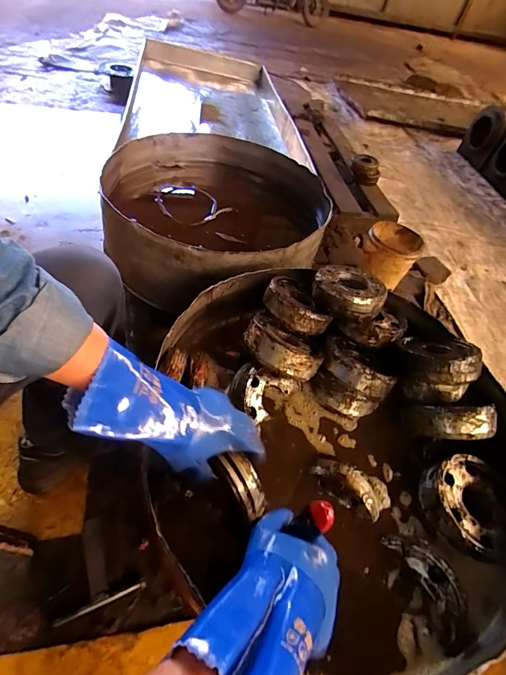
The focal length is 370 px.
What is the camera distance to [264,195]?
1032 mm

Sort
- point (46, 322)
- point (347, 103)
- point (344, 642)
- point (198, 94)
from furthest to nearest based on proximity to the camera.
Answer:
point (347, 103) > point (198, 94) > point (344, 642) > point (46, 322)

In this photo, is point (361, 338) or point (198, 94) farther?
point (198, 94)

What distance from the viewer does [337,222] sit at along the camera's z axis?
1.190 m

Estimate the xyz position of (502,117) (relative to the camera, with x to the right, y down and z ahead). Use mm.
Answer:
(933, -829, 1382)

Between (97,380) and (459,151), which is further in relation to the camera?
(459,151)

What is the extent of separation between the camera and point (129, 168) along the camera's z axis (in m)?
0.916

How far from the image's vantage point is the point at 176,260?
2.252 feet

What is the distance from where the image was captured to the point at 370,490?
1.642 feet

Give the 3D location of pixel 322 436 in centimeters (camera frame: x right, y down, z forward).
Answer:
(9.7, 13.8, 54.5)

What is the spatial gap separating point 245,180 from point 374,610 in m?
0.968

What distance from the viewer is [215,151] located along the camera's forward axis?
3.268 ft

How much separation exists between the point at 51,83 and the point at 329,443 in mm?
2119

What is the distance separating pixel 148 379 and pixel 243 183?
2.719ft

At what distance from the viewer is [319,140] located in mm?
1522

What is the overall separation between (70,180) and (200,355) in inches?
65.71

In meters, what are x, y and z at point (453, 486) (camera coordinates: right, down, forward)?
(0.257, 0.190, 0.509)

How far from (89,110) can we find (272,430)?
1746mm

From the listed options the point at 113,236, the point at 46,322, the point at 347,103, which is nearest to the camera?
the point at 46,322

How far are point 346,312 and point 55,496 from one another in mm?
602

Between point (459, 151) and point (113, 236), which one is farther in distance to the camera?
point (459, 151)

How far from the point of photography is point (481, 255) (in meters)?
1.307

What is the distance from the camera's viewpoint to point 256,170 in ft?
3.303
